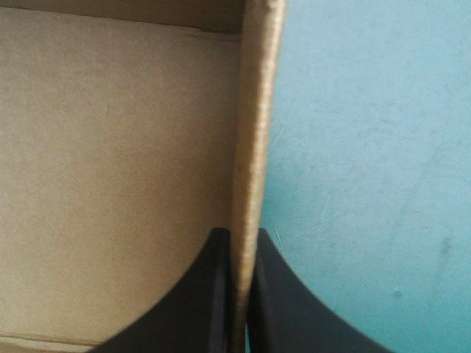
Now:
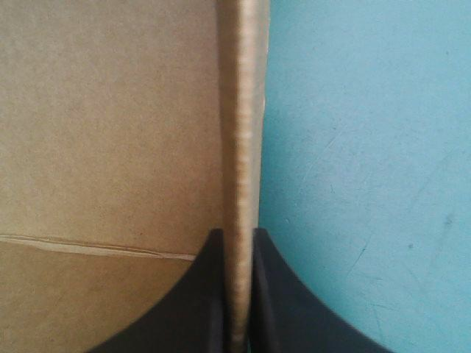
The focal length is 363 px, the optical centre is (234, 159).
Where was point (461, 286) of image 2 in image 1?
[467, 329]
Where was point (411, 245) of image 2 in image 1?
[399, 293]
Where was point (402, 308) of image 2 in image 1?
out of view
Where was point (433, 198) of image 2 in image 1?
[422, 219]
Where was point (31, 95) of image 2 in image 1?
out of view
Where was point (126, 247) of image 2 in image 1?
out of view
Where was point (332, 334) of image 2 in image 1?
on the gripper
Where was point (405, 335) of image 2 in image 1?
out of view
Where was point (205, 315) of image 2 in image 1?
on the gripper
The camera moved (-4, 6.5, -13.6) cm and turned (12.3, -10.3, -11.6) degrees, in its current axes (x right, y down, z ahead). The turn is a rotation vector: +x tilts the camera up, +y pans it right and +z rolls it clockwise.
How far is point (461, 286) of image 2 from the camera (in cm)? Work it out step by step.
Match in image 1: (467, 329)
Lens distortion: small
Corrected for the turn = (467, 329) rotated by (-12.3, 10.3, 11.6) degrees = (562, 545)
Shift in y = 545 - 286 = 259 px
Pixels from centre = 545 - 159 = 386 px
Depth = (focal length × move down - pixels from centre × move ahead) / shift = (363 × 6.5 - 386 × (-13.6)) / 259 = (2359.5 - (-5249.6)) / 259 = 7609.1 / 259 = 29.4 cm
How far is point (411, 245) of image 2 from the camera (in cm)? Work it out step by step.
Match in image 1: (399, 293)
Lens distortion: small
Corrected for the turn = (399, 293) rotated by (-12.3, 10.3, 11.6) degrees = (466, 460)
Shift in y = 460 - 245 = 215 px
Pixels from centre = 460 - 159 = 301 px
Depth = (focal length × move down - pixels from centre × move ahead) / shift = (363 × 6.5 - 301 × (-13.6)) / 215 = (2359.5 - (-4093.6)) / 215 = 6453.1 / 215 = 30.0 cm
